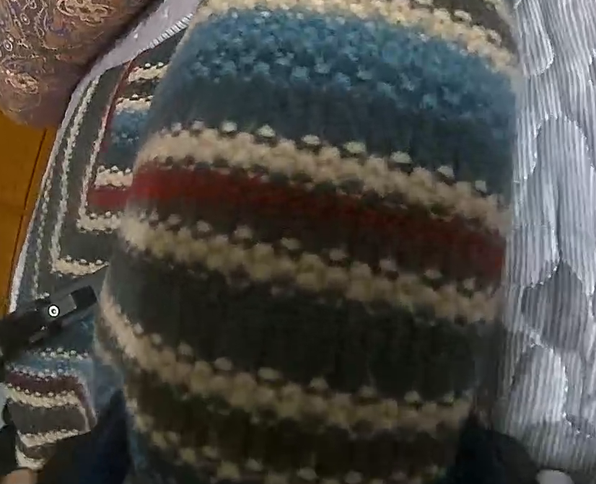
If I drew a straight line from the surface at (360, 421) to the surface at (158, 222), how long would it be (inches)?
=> 2.0 inches
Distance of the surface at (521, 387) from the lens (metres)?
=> 0.104 metres
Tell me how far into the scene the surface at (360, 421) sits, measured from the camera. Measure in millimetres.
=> 71 millimetres
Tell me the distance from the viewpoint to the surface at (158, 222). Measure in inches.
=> 3.1 inches
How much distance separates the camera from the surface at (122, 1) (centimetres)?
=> 40.1 centimetres
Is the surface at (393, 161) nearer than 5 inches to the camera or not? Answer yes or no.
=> Yes
